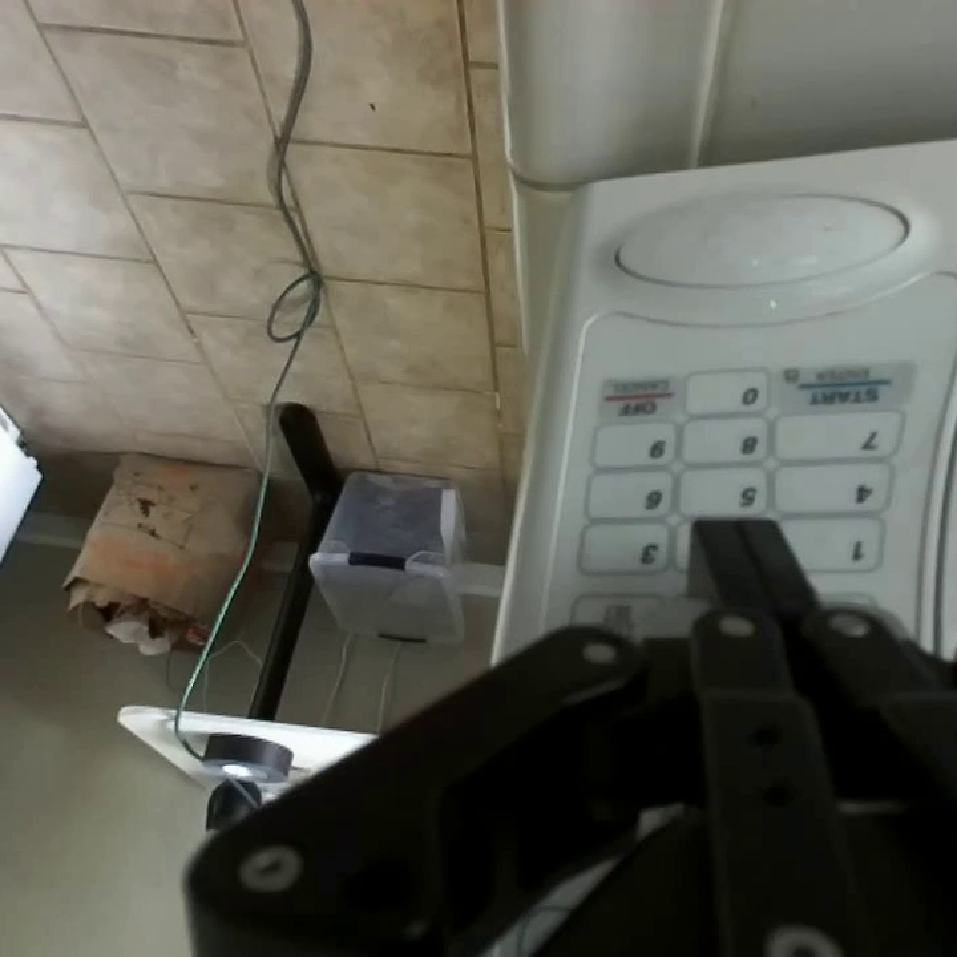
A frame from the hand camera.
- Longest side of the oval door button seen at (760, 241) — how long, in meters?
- 0.064 m
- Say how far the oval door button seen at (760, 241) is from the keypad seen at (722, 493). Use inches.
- 2.5 in
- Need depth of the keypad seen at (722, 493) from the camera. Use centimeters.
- 19.4 cm
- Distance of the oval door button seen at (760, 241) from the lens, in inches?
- 8.7 in
